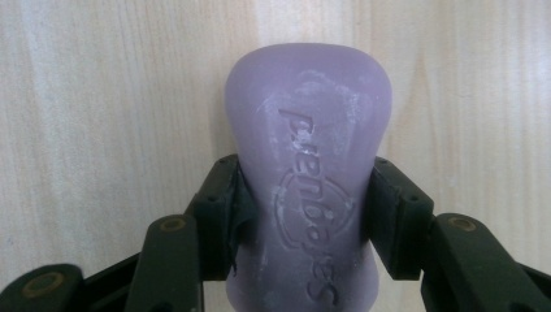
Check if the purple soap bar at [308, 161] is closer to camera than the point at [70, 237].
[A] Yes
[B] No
A
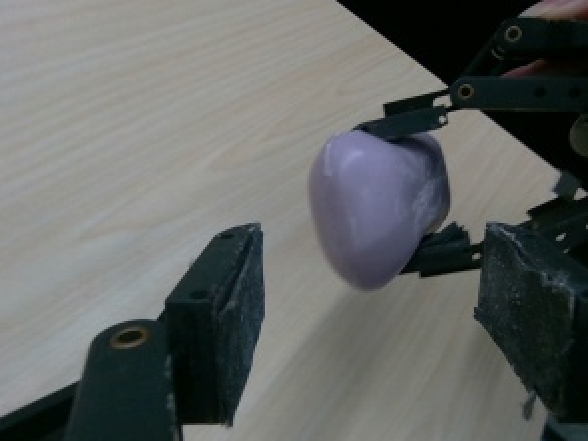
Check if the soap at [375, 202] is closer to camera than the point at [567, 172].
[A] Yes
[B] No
A
